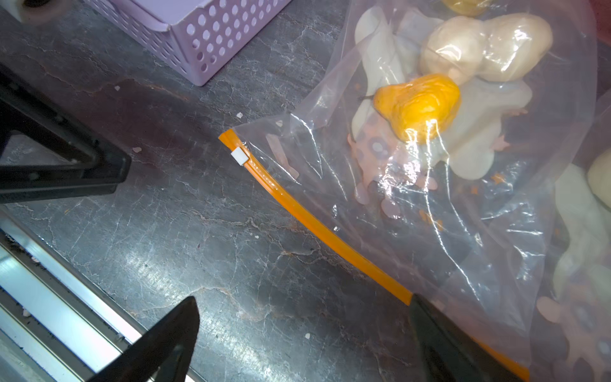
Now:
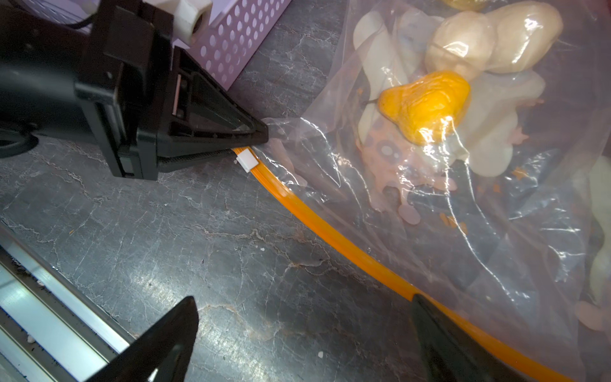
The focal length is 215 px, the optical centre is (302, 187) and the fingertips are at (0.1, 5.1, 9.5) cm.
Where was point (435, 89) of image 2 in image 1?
[426, 91]
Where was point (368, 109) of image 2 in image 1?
[363, 104]
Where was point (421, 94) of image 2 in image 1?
[414, 95]
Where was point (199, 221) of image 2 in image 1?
[195, 207]
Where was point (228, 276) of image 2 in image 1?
[223, 261]
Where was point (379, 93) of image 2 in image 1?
[375, 89]
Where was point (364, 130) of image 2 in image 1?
[357, 125]
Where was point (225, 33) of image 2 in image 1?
[217, 15]
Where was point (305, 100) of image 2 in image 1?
[304, 93]
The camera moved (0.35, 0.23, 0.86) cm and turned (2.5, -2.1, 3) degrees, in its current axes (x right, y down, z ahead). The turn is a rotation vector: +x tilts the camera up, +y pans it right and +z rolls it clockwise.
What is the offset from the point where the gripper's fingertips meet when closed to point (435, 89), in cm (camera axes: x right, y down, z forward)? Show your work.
In image 1: (426, 91)
Lens distortion: small
Without the rotation = (426, 91) rotated by (-2.5, 2.1, -3) degrees = (429, 94)
Shift in x = 429 − 435 = -6 px, too small to triangulate
Depth ≈ 19.8 cm
Right of the camera ≈ 12.3 cm
Down from the camera ≈ -8.5 cm
Offset = (right, down, depth) − fingertips = (12.3, -8.5, 19.8) − (0.1, 5.1, 9.5) = (12.2, -13.6, 10.3) cm
Would the fingertips close on that exact spot? no
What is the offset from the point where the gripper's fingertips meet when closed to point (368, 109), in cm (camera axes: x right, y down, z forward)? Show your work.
In image 1: (363, 104)
Lens distortion: small
Without the rotation = (363, 104) rotated by (-2.5, 2.1, -3) degrees = (366, 111)
Shift in x = 366 − 368 = -2 px, too small to triangulate
Depth ≈ 26.1 cm
Right of the camera ≈ 8.0 cm
Down from the camera ≈ -8.9 cm
Offset = (right, down, depth) − fingertips = (8.0, -8.9, 26.1) − (0.1, 5.1, 9.5) = (7.9, -14.0, 16.6) cm
Would the fingertips close on that exact spot? no
